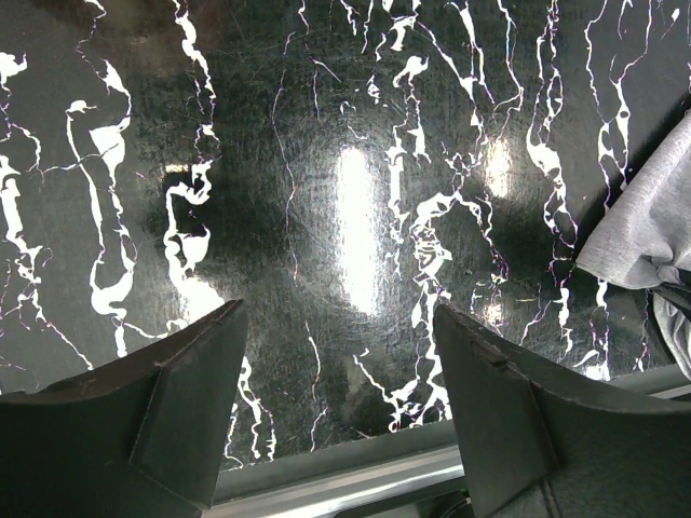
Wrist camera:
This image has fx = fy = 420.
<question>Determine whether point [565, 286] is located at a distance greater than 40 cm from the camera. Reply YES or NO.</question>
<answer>NO.</answer>
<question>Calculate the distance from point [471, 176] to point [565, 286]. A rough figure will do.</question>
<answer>11 cm.</answer>
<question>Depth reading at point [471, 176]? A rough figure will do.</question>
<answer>25 cm.</answer>
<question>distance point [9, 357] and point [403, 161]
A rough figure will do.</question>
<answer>23 cm.</answer>
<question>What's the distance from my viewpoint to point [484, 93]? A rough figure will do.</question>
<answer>24 cm.</answer>
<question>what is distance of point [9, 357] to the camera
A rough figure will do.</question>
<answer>21 cm.</answer>
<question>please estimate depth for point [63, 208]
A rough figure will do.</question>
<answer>20 cm.</answer>
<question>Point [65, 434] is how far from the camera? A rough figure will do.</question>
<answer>5 cm.</answer>
